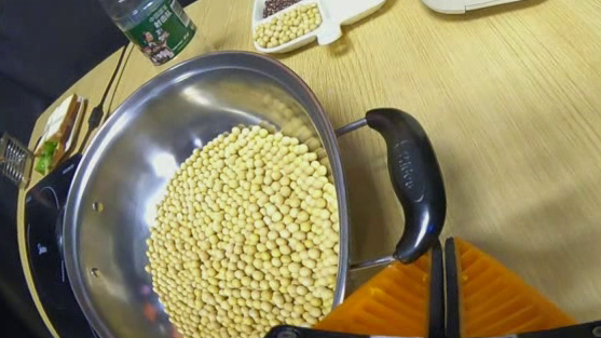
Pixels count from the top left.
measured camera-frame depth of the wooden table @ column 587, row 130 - 150 millimeters
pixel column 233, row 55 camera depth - 237 millimeters
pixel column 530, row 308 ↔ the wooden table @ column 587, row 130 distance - 143 millimeters
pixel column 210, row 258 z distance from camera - 243 millimeters
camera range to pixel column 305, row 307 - 191 millimeters
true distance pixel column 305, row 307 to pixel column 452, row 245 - 104 millimeters
